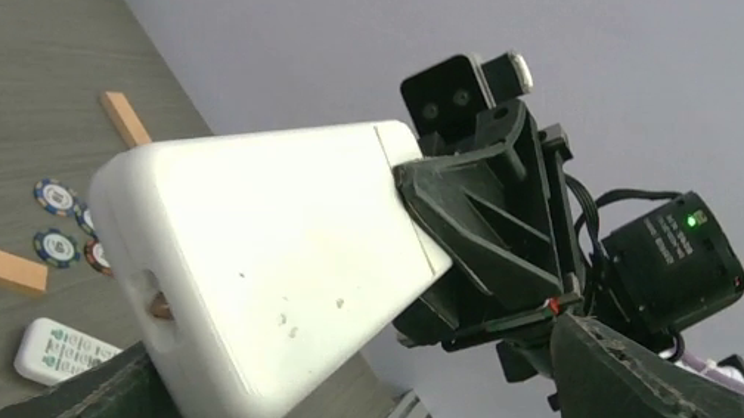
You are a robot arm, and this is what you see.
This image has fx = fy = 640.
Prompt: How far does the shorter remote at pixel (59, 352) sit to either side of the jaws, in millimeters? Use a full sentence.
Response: Laterally, the shorter remote at pixel (59, 352) lies away from the gripper tips by 258 millimeters left.

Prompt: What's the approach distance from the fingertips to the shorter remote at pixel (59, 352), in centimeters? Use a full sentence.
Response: Along the gripper's pointing direction, the shorter remote at pixel (59, 352) lies ahead of the fingertips by 17.1 centimeters.

